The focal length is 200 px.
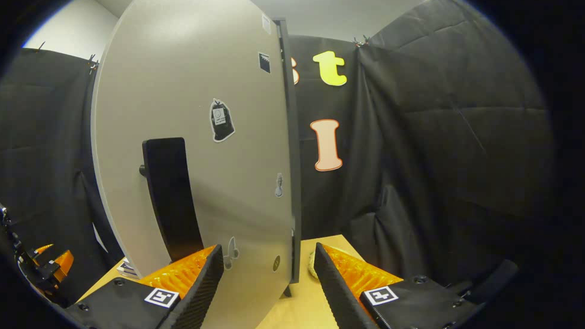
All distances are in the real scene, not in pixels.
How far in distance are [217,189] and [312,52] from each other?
1.084 meters

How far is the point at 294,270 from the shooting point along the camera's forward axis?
0.440 m

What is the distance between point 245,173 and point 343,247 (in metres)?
0.734

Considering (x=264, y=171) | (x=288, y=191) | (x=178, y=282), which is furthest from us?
(x=288, y=191)

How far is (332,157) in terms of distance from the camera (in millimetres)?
976

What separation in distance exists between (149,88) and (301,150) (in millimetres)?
839

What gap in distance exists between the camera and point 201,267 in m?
0.099

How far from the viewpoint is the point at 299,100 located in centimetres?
91.7

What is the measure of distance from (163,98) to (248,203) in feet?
0.601

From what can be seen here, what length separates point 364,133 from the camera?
988mm

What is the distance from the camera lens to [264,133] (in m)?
0.294

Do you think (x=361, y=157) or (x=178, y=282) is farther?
(x=361, y=157)

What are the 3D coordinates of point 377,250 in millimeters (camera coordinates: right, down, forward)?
(505, 545, 914)

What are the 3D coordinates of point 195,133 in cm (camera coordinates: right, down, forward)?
(-9.0, -3.4, 16.0)

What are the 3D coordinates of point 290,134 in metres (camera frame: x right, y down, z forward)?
(-0.003, -0.070, 0.387)

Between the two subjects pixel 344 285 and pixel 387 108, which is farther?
pixel 387 108

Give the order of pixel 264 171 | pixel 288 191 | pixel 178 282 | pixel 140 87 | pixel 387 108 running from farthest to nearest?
pixel 387 108, pixel 288 191, pixel 264 171, pixel 140 87, pixel 178 282

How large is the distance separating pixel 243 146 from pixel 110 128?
16.7 centimetres

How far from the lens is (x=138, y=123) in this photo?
0.102 m

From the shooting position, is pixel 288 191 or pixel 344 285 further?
pixel 288 191

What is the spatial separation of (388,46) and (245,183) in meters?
1.037

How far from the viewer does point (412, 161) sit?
0.764 m

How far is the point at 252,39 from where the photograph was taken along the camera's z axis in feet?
0.835
